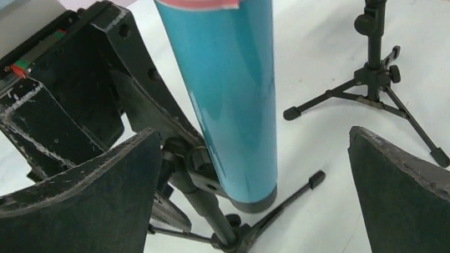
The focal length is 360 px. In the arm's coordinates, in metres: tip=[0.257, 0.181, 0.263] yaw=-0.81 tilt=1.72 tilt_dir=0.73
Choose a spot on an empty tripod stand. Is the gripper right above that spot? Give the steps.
Empty tripod stand: at (371, 17)
Where the gripper would land: (254, 134)
Error right in the picture ≈ 0.095 m
Error up in the picture ≈ 0.207 m
Picture right, in the arm's axes = (cos(yaw), sin(yaw)) = (cos(-0.81), sin(-0.81)) = (0.689, -0.724)
Picture up, in the arm's axes = (-sin(yaw), cos(yaw)) = (0.724, 0.689)
Move = error right · picture right + error up · picture up = 0.095 · (0.689, -0.724) + 0.207 · (0.724, 0.689) = (0.215, 0.074) m
New position = tip + move = (0.257, 0.181) + (0.215, 0.074) = (0.472, 0.255) m
Length of the move = √(0.215² + 0.074²) = 0.227 m
Lined up (within 0.02 m)? 0.227 ≥ 0.02, so no
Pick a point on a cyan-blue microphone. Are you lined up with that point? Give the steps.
Cyan-blue microphone: at (220, 58)
Where the gripper would land: (254, 134)
Error right in the picture ≈ -0.001 m
Error up in the picture ≈ -0.010 m (as if seen from straight overhead; perspective puts the point's pixel above the landing spot)
Picture right, in the arm's axes = (cos(yaw), sin(yaw)) = (cos(-0.81), sin(-0.81)) = (0.689, -0.724)
Picture up, in the arm's axes = (-sin(yaw), cos(yaw)) = (0.724, 0.689)
Move = error right · picture right + error up · picture up = -0.001 · (0.689, -0.724) + (-0.010) · (0.724, 0.689) = (-0.008, -0.006) m
New position = tip + move = (0.257, 0.181) + (-0.008, -0.006) = (0.249, 0.175) m
Length of the move = √((-0.008)² + (-0.006)²) = 0.010 m
Lined up (within 0.02 m)? 0.010 < 0.02, so yes
